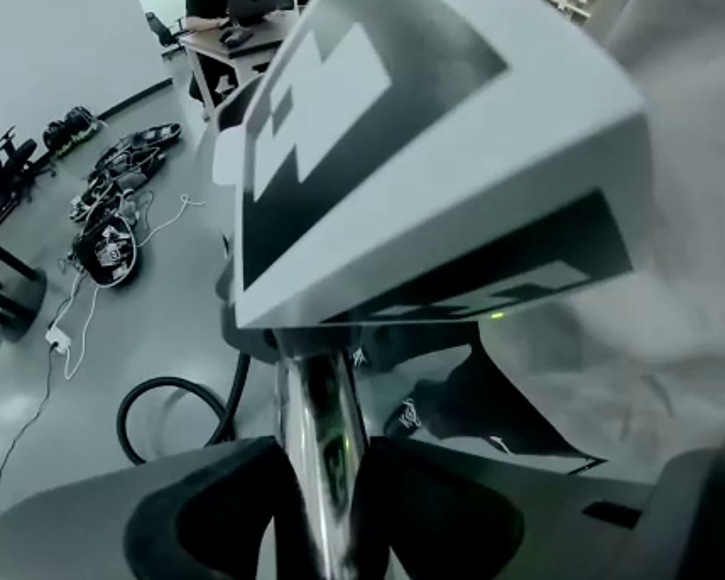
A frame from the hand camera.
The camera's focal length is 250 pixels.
farther from lens, point (169, 290) or point (151, 454) - Point (169, 290)
point (169, 290)–point (365, 374) distance - 39 inches
distance between point (151, 454) and point (185, 330) - 22 inches
line length point (125, 330) to point (237, 362) - 25 inches
range to point (237, 362) - 36 inches
